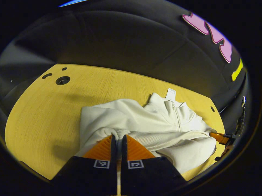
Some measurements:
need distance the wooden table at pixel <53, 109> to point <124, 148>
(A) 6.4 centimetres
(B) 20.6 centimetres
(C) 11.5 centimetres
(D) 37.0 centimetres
B
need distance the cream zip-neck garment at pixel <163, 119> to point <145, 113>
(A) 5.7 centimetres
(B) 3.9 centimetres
A
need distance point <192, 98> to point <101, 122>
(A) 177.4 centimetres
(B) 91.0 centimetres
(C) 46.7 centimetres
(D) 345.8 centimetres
C
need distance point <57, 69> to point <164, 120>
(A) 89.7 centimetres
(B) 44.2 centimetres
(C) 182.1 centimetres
B
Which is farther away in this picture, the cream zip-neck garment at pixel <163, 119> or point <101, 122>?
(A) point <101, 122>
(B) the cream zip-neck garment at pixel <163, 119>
B
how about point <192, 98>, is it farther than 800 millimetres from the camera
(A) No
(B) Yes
A
